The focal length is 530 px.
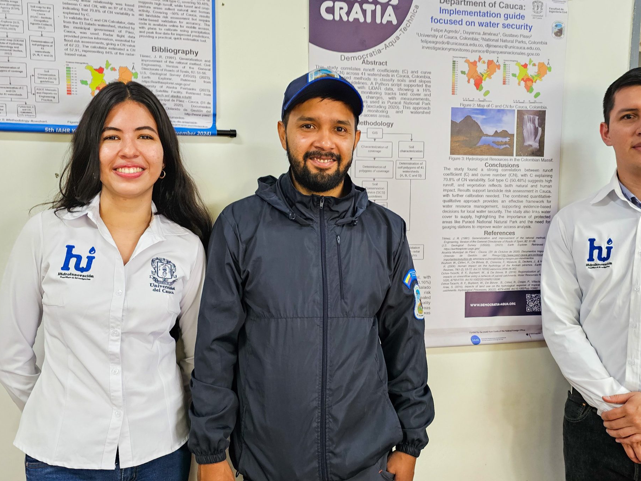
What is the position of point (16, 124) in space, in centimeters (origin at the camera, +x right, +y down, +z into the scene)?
(-87, -33, 157)

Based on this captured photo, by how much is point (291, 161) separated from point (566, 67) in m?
1.15

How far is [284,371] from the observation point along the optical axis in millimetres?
1307

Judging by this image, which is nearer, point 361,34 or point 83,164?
point 83,164

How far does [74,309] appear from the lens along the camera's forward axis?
4.20 feet

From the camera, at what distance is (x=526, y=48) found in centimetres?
186

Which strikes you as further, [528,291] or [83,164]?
[528,291]

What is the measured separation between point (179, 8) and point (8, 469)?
1477 mm

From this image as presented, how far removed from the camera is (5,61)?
156cm

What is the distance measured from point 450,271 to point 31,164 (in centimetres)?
136

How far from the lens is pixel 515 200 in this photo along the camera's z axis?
188 cm

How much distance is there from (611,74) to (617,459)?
1332mm

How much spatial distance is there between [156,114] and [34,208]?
50 cm

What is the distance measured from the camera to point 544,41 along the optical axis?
1.87 m

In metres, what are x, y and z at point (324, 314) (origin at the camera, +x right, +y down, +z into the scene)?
(0.01, 0.19, 1.33)

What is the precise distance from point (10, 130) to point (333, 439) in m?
1.26

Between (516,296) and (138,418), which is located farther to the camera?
(516,296)

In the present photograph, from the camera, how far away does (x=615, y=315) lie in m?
1.58

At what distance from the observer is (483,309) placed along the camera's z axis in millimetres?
1870

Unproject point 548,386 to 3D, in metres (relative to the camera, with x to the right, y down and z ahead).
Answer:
(0.85, 0.55, 1.95)

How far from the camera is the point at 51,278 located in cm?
130
